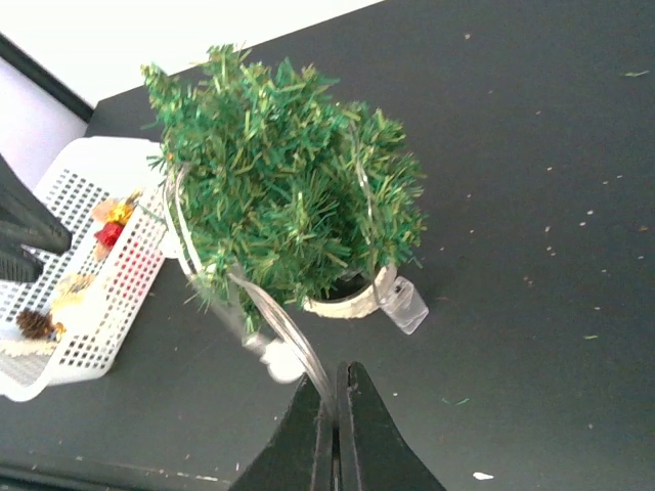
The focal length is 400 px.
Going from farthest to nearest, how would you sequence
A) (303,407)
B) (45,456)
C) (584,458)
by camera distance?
1. (45,456)
2. (584,458)
3. (303,407)

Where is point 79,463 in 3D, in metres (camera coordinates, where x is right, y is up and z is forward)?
(-0.307, -0.273, 0.498)

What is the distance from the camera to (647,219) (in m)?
0.36

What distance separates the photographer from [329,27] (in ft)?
2.21

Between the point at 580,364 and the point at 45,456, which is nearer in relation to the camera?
the point at 580,364

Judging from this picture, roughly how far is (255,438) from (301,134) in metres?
0.33

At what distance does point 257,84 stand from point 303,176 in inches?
2.44

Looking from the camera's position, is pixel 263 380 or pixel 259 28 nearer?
pixel 263 380

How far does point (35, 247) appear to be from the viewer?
178 mm

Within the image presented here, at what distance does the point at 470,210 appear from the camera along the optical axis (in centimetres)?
43.3

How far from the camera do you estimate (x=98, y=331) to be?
19.41 inches

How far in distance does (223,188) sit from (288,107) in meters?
0.06

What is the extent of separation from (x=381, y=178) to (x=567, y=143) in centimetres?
29.1

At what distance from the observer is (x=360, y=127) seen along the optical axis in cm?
24.9

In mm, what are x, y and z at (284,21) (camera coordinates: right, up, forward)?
(-69, 395, 698)

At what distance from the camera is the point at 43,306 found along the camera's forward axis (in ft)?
2.07

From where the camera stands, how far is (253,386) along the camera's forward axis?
44.6cm

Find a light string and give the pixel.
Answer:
[292, 331]
